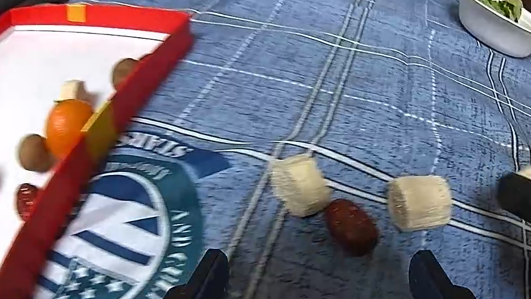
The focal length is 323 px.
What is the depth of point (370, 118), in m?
0.20
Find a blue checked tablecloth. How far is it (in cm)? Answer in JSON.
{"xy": [390, 74], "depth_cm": 24.0}
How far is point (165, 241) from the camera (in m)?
0.13
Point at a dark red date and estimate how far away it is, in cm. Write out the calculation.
Location: (351, 226)
Opposite edges: (329, 203), (372, 250)
Span in the image = sqrt((372 - 329)^2 + (250 - 203)^2) = 64 px
Real span ≈ 2.8 cm
Distance from the camera = focal length * real span / span in the image = 323 * 2.8 / 64 = 14.1 cm
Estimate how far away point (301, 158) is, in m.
0.14
